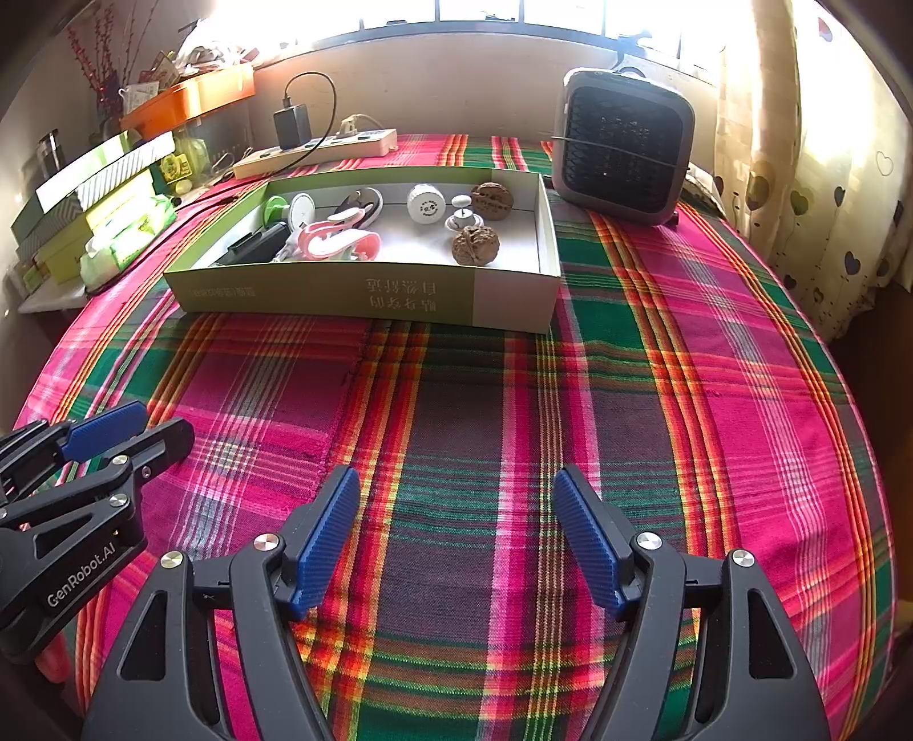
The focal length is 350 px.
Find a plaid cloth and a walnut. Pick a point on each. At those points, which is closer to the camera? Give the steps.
Plaid cloth: pixel (679, 377), depth ≈ 15.2 cm
Walnut: pixel (477, 245), depth ≈ 18.3 cm
Depths: 15.2 < 18.3
Closer: plaid cloth
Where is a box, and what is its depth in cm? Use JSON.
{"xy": [512, 294], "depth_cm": 15.1}
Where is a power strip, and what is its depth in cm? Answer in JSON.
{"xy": [369, 142], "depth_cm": 36.7}
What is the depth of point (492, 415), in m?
0.141
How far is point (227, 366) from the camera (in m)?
0.159
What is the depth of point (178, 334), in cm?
17.7
